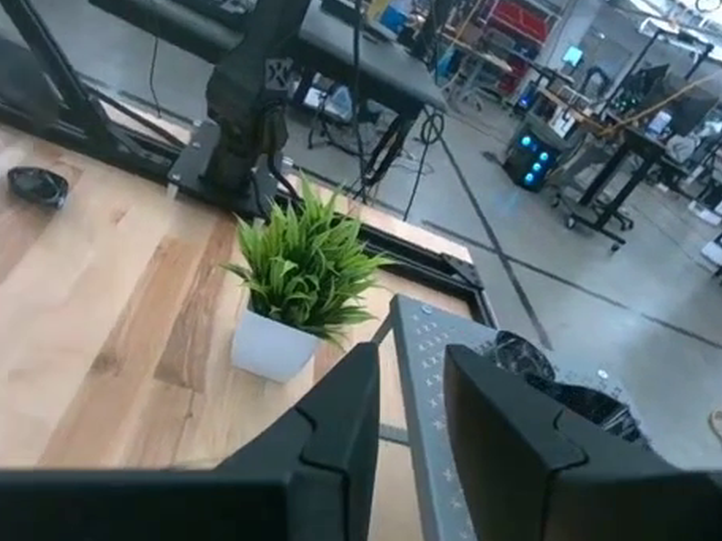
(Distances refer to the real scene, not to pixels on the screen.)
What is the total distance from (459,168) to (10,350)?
460.8cm

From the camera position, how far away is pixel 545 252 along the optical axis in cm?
388.8

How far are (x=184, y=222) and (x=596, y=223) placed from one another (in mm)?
4849

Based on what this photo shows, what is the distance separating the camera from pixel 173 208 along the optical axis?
0.60 m

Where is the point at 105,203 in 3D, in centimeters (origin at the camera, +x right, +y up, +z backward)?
(-27.4, 7.2, -54.9)

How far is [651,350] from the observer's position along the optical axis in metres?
3.30

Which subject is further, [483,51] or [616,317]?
[483,51]

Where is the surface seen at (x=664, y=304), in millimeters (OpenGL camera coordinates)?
(2474, -278, -4157)

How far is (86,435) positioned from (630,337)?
3.58m

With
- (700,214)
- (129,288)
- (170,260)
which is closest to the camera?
(129,288)

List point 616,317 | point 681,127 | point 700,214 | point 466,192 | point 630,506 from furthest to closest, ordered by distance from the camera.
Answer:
point 700,214, point 681,127, point 466,192, point 616,317, point 630,506

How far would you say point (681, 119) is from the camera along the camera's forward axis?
15.351 feet

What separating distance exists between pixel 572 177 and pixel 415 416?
5237mm

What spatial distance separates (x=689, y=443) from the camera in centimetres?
256.2

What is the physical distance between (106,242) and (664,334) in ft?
13.04

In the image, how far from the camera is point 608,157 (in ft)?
15.90

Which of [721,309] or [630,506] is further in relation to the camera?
[721,309]

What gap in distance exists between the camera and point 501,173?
5142mm

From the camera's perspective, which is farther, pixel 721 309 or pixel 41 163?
pixel 721 309

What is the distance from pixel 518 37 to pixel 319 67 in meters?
4.63

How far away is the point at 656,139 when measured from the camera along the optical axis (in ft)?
15.36

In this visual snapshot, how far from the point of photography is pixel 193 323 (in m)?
0.46

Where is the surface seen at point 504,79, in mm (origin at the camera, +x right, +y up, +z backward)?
(1445, 1922, -5184)
